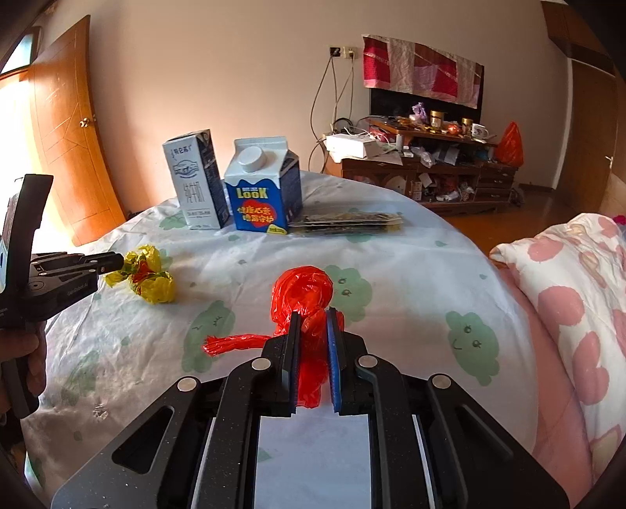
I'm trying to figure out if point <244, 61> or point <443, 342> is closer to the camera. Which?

Point <443, 342> is the nearer one.

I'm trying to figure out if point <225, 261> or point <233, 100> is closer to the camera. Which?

Point <225, 261> is the nearer one.

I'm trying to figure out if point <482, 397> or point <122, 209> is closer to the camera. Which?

Point <482, 397> is the nearer one.

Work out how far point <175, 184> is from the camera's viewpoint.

About 271 mm.

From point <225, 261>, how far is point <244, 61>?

Close to 1522 mm.

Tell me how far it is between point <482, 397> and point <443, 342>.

56 mm

